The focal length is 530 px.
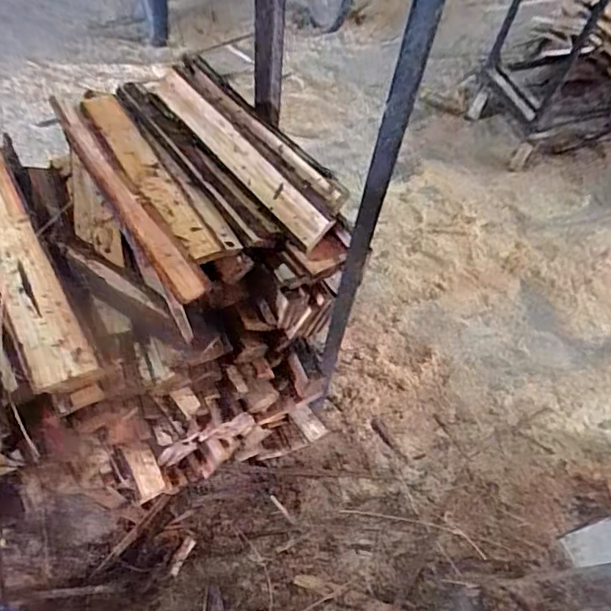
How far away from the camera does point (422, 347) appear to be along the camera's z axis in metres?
1.772

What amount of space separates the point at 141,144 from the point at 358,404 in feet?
3.083

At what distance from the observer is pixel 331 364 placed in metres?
1.111

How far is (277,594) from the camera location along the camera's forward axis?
1.243 metres

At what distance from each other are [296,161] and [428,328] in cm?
97.8

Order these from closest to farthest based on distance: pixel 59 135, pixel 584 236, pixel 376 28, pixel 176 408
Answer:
1. pixel 176 408
2. pixel 584 236
3. pixel 59 135
4. pixel 376 28

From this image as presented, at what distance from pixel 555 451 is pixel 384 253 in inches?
34.87

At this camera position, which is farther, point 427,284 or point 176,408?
point 427,284

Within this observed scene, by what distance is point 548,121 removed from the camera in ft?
7.212

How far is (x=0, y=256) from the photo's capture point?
0.904 metres

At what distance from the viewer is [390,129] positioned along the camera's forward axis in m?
0.722

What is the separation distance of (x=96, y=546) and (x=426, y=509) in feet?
2.952

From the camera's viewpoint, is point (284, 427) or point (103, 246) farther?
point (284, 427)

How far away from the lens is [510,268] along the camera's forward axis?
201.7 cm

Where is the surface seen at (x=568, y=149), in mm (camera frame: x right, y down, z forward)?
(1048, -595, 2348)

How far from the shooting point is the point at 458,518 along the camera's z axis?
4.615 ft

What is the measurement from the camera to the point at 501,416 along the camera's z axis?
1624 millimetres

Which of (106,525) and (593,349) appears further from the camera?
(593,349)

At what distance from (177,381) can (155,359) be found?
0.059m

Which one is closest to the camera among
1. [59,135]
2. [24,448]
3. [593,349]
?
[24,448]

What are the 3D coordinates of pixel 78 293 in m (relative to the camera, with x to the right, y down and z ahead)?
(-0.413, -0.016, 0.957)

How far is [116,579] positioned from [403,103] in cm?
122.0

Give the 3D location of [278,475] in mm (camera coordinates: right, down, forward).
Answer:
(-80, 486, 1435)
